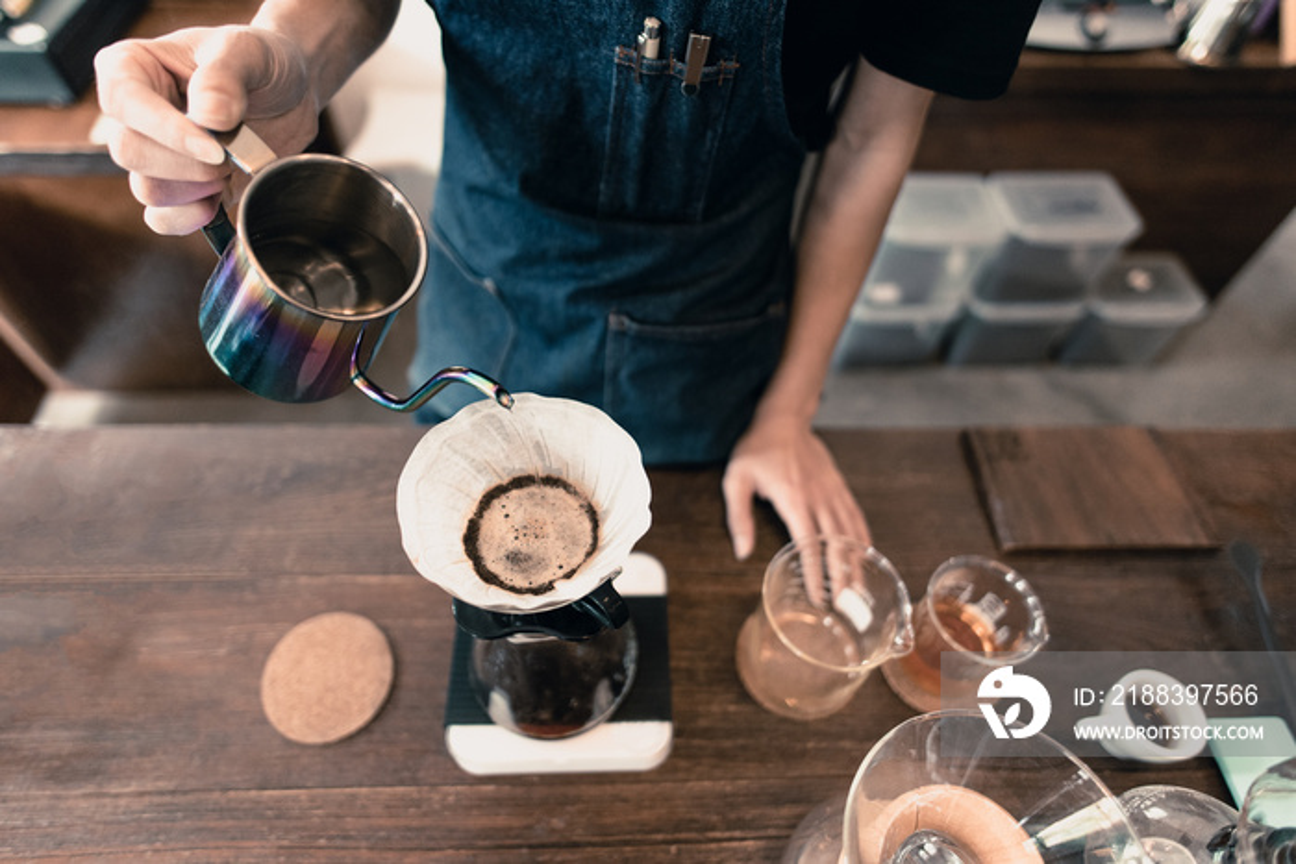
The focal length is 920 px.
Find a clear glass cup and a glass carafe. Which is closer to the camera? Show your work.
Clear glass cup: pixel (822, 626), depth: about 57.5 cm
Glass carafe: pixel (552, 663), depth: about 48.8 cm
Compare the depths: 48.8 < 57.5
Answer: glass carafe
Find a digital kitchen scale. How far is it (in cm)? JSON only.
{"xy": [598, 742], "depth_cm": 51.3}
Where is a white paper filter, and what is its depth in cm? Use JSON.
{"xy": [504, 459], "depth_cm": 46.6}
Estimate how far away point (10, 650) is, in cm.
53.1
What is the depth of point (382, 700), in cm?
52.5
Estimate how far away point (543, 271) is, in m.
0.639
